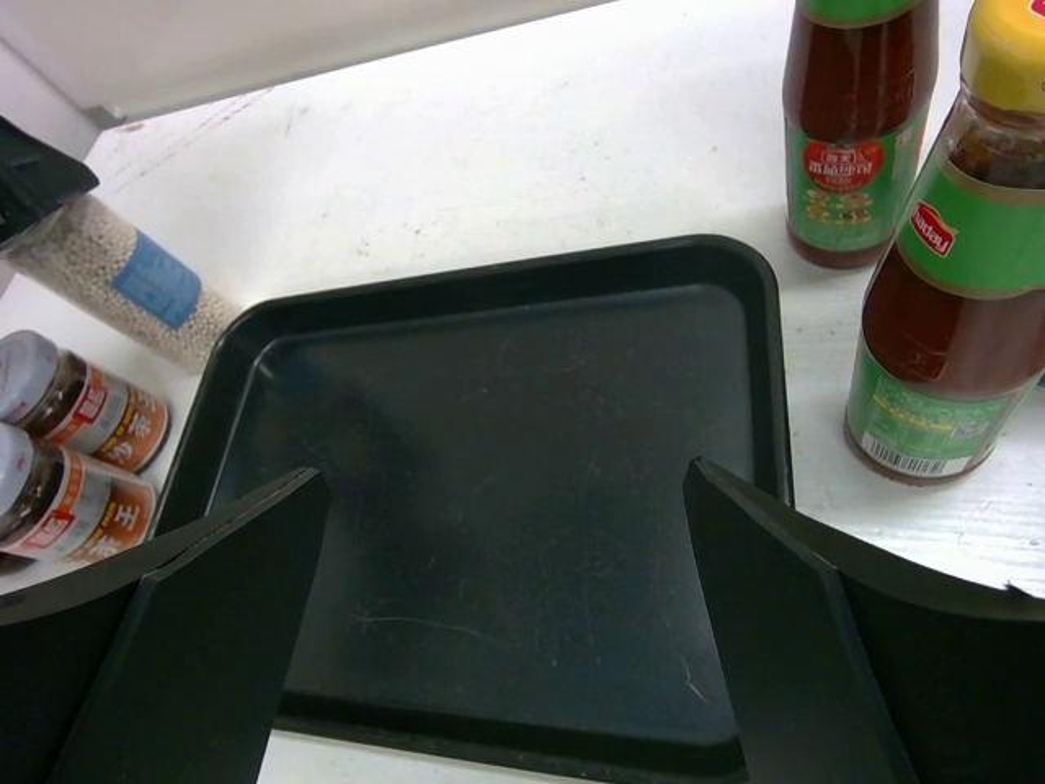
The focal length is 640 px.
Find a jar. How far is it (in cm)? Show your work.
Pixel: (71, 507)
Opposite edges: (72, 561), (78, 454)
Size in the image = sqrt((78 - 72)**2 + (561 - 454)**2) = 107 px
Real size ~ 6.1 cm
Depth = focal length * real size / size in the image = 640 * 6.1 / 107 = 36.5 cm
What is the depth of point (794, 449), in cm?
27.8
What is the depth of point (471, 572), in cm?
30.7
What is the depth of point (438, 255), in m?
0.41
